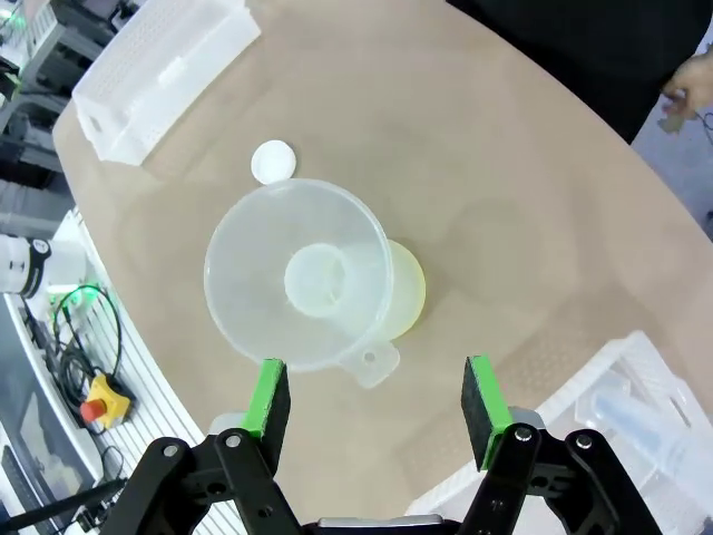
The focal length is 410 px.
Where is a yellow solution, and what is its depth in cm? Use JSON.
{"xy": [409, 292], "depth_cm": 37.4}
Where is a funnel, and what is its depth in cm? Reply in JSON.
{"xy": [302, 280], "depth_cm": 25.9}
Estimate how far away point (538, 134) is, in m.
0.38
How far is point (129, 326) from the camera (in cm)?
68.5
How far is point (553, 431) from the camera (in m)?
0.35
